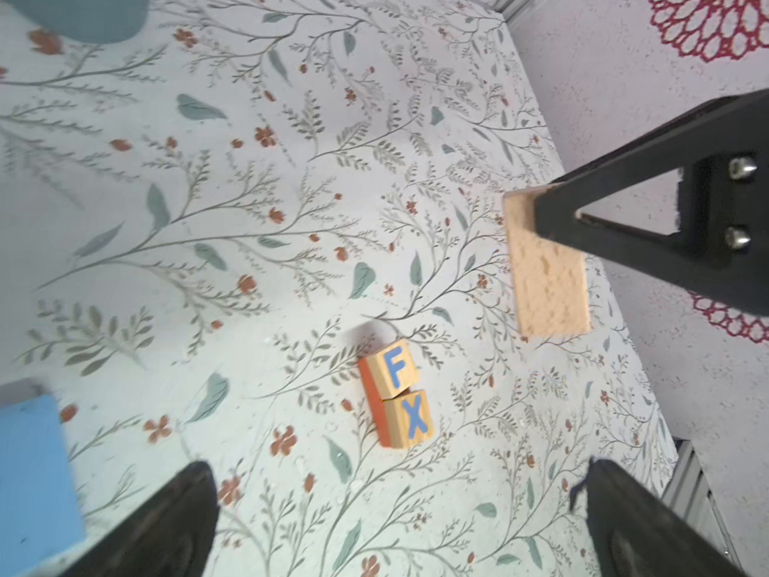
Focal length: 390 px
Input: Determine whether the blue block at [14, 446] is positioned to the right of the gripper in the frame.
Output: nope
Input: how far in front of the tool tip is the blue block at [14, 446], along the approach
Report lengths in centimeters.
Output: 5.2
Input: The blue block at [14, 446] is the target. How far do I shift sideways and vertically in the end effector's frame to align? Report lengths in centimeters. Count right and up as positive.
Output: [-16.0, -4.9]
